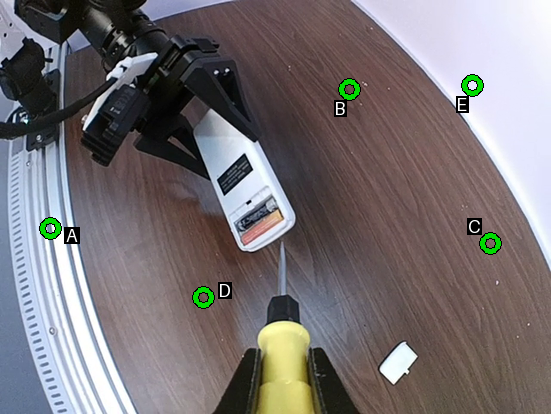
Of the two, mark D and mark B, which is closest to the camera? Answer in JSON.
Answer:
{"value": "mark D"}
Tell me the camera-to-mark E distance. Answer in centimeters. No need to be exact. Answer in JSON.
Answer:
{"value_cm": 46}
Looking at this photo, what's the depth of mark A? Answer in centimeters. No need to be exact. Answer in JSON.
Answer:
{"value_cm": 33}
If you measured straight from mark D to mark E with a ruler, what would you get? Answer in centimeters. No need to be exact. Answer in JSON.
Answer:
{"value_cm": 60}
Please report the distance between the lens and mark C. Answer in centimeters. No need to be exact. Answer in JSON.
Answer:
{"value_cm": 39}
